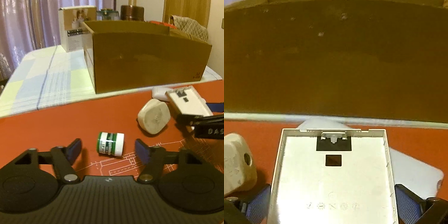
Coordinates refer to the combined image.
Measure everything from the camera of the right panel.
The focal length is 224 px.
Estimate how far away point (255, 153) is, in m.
0.210
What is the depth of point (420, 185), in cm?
16.5
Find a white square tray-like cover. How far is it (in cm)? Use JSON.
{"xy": [333, 183], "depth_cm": 14.0}
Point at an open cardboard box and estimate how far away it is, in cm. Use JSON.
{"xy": [350, 58], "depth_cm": 20.0}
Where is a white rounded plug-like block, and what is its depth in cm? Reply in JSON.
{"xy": [224, 170], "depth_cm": 15.4}
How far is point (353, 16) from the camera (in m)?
0.171
